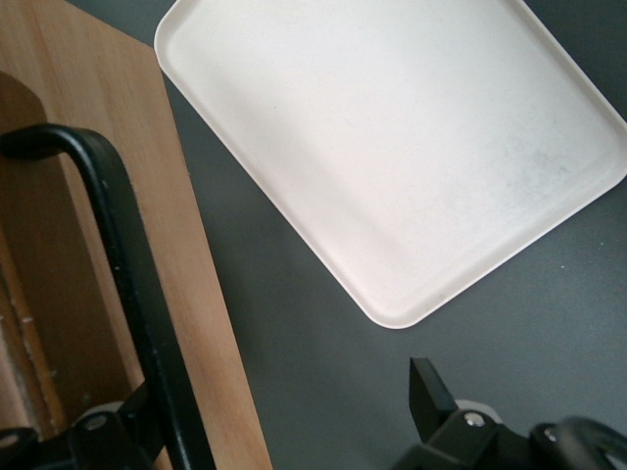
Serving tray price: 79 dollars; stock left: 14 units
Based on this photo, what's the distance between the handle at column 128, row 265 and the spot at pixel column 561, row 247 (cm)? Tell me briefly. approx 35.0 cm
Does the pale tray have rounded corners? Yes, they're rounded
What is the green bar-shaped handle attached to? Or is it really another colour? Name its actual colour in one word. Black
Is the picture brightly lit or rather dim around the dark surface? Rather dim
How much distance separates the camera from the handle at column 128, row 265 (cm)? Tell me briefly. Roughly 11.0 cm.
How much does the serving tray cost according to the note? The serving tray costs 79 dollars.
